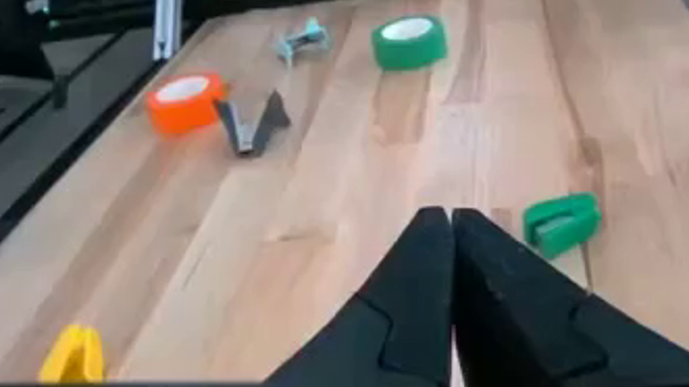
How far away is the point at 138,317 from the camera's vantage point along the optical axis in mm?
369

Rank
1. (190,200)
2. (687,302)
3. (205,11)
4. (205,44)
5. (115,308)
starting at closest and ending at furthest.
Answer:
(687,302) → (115,308) → (190,200) → (205,44) → (205,11)

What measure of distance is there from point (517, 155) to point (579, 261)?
10.3 centimetres

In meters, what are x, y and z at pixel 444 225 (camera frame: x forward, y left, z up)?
(0.098, -0.015, -0.005)

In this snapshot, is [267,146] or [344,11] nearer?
[267,146]

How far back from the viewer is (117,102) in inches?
24.65

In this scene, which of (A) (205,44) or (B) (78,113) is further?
(A) (205,44)

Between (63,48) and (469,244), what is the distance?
32.39 inches

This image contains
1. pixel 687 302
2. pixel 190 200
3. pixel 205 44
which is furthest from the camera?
pixel 205 44

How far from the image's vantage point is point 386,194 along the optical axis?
410 mm

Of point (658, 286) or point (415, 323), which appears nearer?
point (415, 323)

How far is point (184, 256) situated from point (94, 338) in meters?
0.073

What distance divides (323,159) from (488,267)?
380mm

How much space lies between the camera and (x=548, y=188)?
1.245 feet

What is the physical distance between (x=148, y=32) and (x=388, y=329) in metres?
0.792

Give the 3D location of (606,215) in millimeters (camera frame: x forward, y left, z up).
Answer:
(348, -137, -11)

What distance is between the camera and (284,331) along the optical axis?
33.5 centimetres

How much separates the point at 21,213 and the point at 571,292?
0.479 meters

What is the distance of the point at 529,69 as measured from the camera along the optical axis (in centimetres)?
50.6

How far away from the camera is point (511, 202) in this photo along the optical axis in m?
0.377

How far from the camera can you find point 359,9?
70.6 cm

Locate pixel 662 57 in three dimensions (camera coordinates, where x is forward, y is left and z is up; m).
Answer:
(0.475, -0.234, 0.100)

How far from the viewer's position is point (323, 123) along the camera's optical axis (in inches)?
19.78
